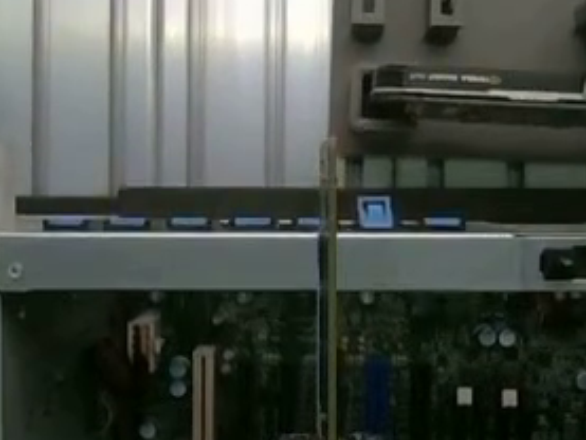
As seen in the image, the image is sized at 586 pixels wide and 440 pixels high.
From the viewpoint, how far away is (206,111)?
1.362 ft

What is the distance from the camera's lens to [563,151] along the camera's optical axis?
0.41 metres

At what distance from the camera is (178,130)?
41.6 cm

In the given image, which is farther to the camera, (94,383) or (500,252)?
(94,383)

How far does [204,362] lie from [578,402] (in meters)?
0.18

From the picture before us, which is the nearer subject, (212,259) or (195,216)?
(212,259)

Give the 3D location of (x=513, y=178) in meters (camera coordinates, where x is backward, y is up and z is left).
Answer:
(-0.411, 0.020, -0.109)

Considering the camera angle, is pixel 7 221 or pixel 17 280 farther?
pixel 7 221

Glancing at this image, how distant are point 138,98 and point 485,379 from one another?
218 millimetres

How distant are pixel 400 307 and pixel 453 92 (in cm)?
11.4

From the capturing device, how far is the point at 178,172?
1.367 feet

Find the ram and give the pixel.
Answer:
(328, 278)

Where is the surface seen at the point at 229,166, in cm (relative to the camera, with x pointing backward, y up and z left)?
(-41.5, 2.7, 3.1)

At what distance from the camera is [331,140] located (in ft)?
1.33

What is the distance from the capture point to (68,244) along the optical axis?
25.2cm

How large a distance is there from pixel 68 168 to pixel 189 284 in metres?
0.20

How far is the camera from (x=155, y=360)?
15.23 inches

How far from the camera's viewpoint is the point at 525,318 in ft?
1.29
